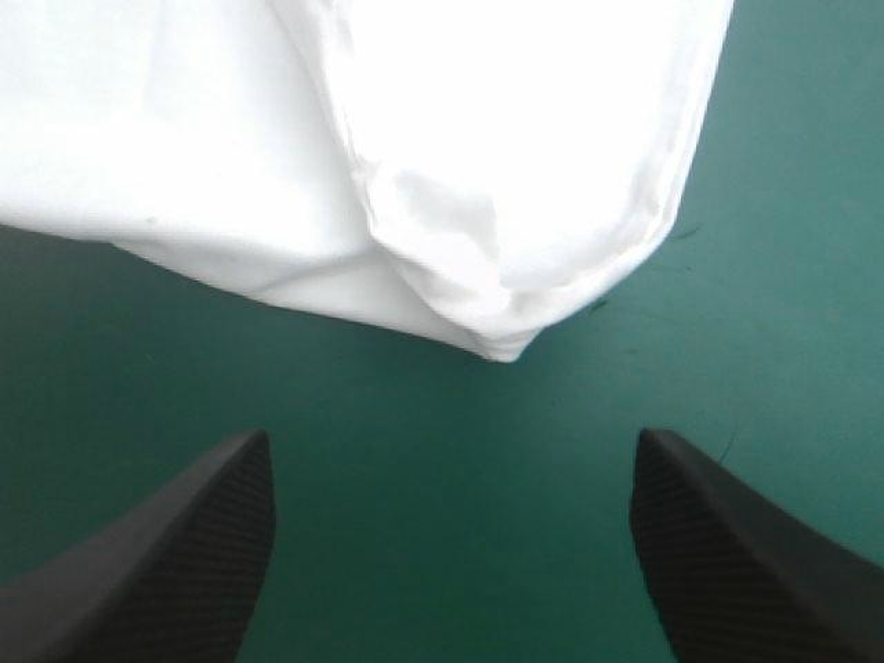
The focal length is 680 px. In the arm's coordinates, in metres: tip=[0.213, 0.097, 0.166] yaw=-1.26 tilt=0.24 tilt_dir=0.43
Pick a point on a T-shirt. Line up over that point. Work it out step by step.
T-shirt: pixel (525, 140)
Where the gripper would land: (453, 367)
Error right in the picture: about 0.019 m
Error up in the picture: about 0.069 m
Picture right, in the arm's axes = (cos(yaw), sin(yaw)) = (cos(-1.26), sin(-1.26)) = (0.306, -0.952)
Picture up, in the arm's axes = (-sin(yaw), cos(yaw)) = (0.952, 0.306)
Move = error right * picture right + error up * picture up = 0.019 * (0.306, -0.952) + 0.069 * (0.952, 0.306) = (0.072, 0.003) m
Goal = tip + move = (0.213, 0.097) + (0.072, 0.003) = (0.285, 0.100) m
Length of the move = sqrt(0.072^2 + 0.003^2) = 0.072 m
Lined up already (within 0.02 m)? 0.072 >= 0.02, so no
